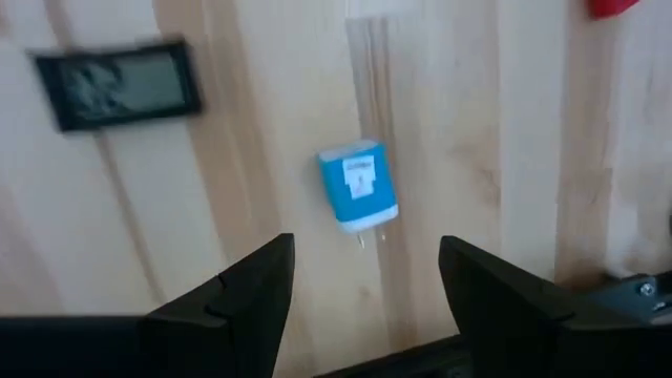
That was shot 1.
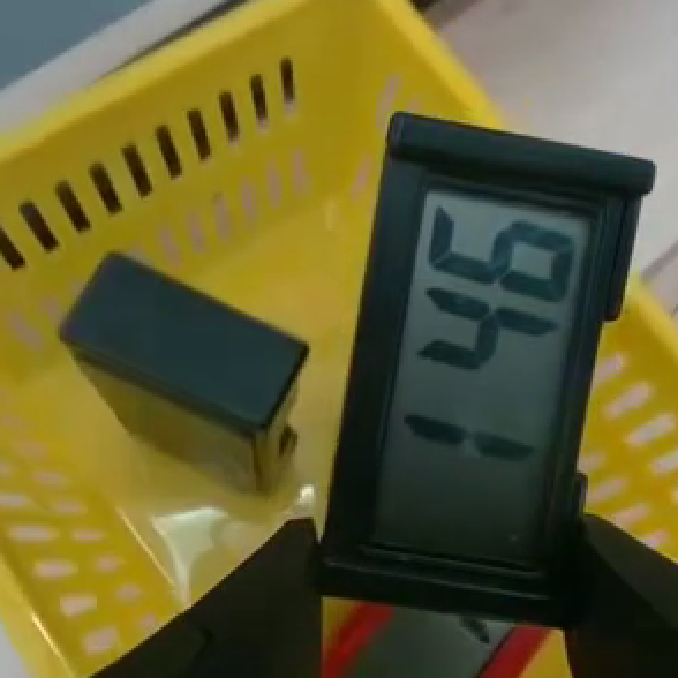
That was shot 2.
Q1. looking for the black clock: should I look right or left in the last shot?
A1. right

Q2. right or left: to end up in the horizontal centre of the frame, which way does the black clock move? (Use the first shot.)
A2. right

